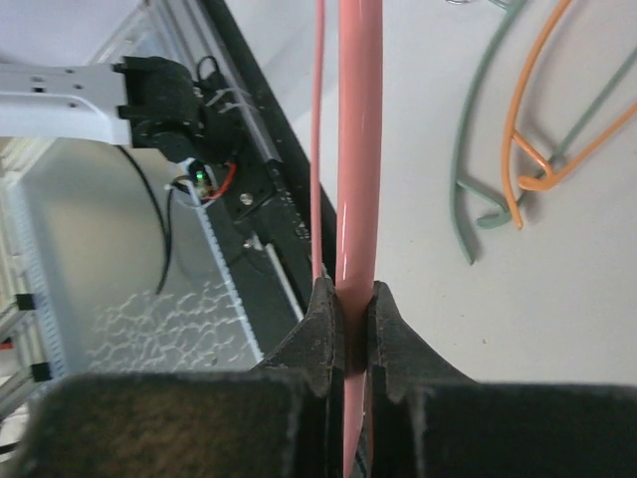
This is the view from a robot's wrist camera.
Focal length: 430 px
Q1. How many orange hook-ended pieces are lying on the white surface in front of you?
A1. Two

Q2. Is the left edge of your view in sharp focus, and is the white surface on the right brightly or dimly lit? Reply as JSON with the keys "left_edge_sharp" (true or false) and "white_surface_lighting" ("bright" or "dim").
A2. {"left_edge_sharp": false, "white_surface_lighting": "bright"}

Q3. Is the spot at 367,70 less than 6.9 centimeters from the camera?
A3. No.

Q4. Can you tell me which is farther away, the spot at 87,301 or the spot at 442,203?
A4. It would be the spot at 87,301.

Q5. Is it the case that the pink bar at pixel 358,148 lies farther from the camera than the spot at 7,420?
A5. No.

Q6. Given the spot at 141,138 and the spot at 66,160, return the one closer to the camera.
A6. The spot at 141,138 is closer to the camera.

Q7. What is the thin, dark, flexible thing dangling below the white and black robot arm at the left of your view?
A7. A black cable

